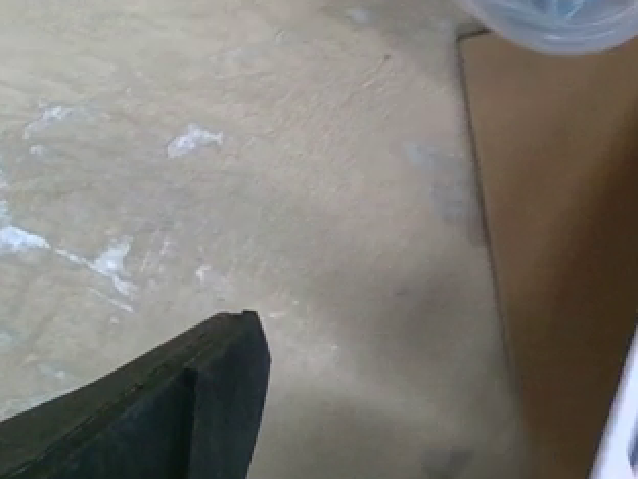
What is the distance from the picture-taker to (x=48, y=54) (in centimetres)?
21.6

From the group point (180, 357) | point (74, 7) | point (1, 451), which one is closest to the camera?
point (1, 451)

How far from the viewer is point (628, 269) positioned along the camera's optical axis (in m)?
0.265

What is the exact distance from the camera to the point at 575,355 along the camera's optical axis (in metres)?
0.275

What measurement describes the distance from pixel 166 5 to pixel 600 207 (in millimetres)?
133

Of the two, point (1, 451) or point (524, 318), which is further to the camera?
point (524, 318)

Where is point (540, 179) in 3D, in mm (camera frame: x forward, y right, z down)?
(246, 64, -17)

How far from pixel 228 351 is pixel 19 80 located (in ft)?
0.366

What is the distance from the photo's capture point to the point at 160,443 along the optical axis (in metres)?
0.115

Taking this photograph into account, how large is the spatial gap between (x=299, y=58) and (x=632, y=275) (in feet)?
0.409

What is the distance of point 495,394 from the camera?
27.7 cm

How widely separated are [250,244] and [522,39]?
0.097 meters

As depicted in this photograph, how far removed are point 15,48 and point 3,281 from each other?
58 millimetres

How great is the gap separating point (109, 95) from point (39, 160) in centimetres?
2.3

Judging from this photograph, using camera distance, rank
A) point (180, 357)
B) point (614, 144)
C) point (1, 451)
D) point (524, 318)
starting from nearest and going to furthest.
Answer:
point (1, 451) → point (180, 357) → point (614, 144) → point (524, 318)

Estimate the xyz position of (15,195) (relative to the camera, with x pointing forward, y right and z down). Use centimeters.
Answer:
(22.8, -7.0, -1.1)

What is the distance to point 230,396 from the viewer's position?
13.8cm

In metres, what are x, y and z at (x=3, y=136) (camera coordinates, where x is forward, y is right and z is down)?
(0.222, -0.071, -0.024)

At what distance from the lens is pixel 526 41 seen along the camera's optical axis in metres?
0.179

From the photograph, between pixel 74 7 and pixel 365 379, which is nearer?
pixel 74 7

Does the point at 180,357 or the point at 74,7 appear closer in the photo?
the point at 180,357

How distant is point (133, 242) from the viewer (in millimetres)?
238

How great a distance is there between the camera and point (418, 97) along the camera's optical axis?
0.765 feet
